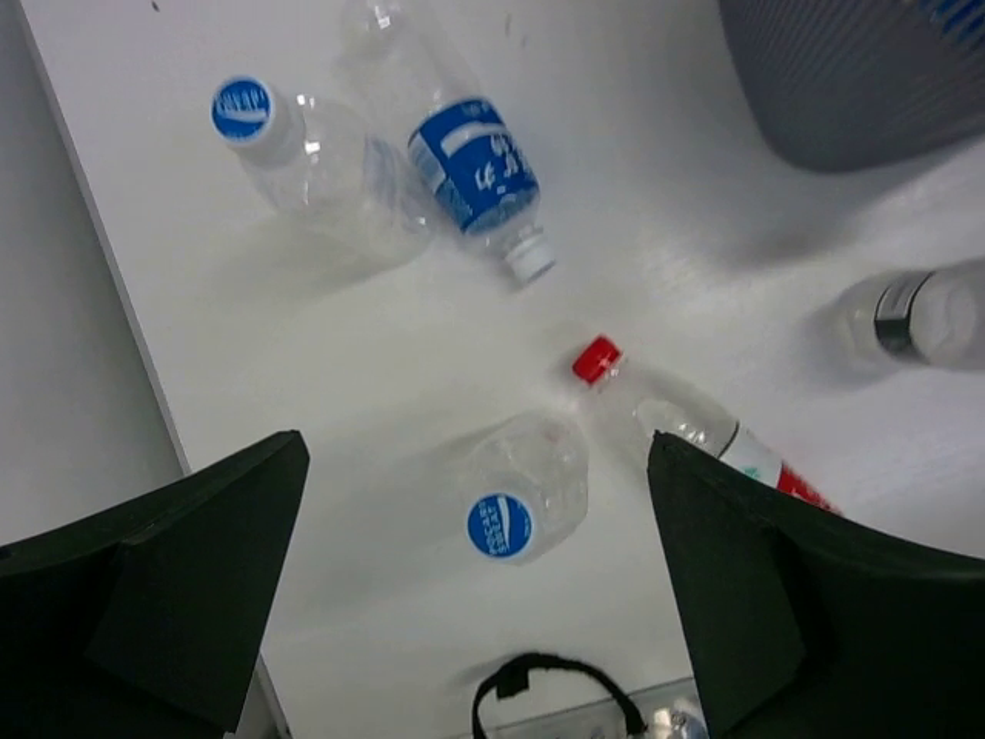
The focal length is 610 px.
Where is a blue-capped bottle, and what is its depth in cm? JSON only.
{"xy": [419, 91], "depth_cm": 43.2}
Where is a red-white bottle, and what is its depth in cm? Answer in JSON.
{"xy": [637, 401], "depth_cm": 42.3}
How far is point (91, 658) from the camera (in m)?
0.074
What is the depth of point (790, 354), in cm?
40.7
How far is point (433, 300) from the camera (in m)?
0.441
